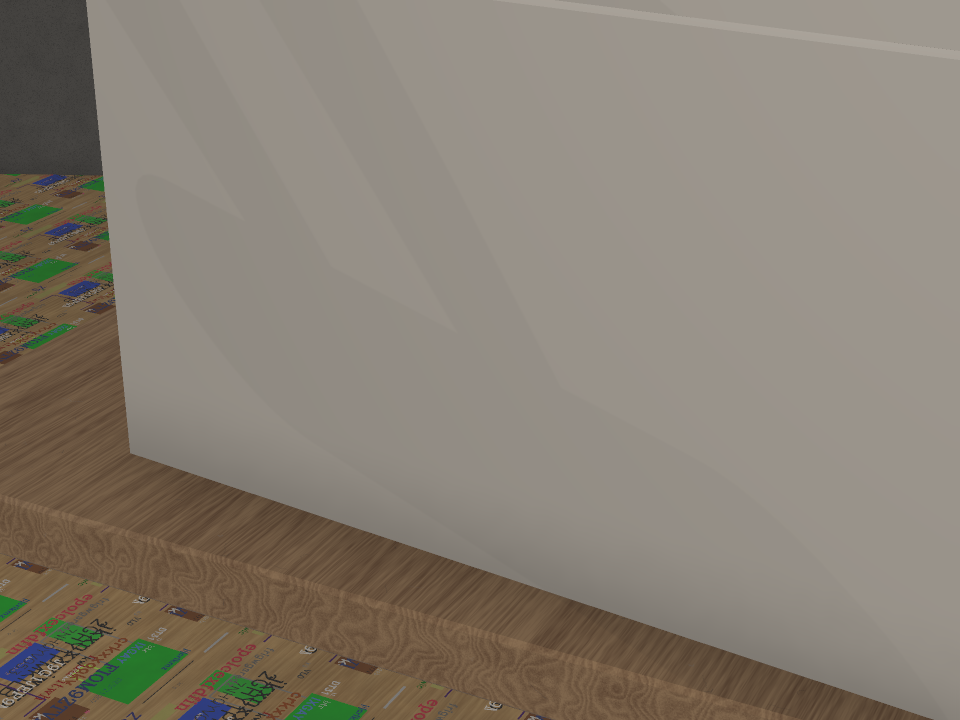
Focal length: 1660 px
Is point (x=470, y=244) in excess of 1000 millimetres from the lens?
No.
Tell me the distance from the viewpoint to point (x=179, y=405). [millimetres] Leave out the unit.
706
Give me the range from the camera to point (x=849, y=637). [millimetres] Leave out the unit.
560
